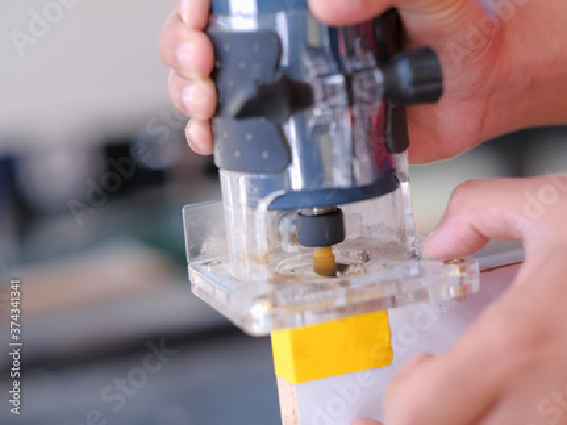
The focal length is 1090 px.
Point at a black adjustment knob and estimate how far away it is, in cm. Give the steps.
Location: (413, 78)
Edges: (384, 84), (441, 71)
Apparent size = sqrt((441 - 384)^2 + (84 - 71)^2) = 58 px
Real size: about 1.9 cm
Distance from the camera = focal length * real size / apparent size = 1090 * 1.9 / 58 = 35.7 cm
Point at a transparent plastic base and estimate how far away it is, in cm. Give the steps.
Location: (309, 288)
Edges: (191, 273), (478, 288)
Apparent size = sqrt((478 - 191)^2 + (288 - 273)^2) = 287 px
Real size: about 9.8 cm
Distance from the camera = focal length * real size / apparent size = 1090 * 9.8 / 287 = 37.2 cm
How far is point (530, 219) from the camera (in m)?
0.356
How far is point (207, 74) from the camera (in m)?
0.377
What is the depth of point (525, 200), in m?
0.360
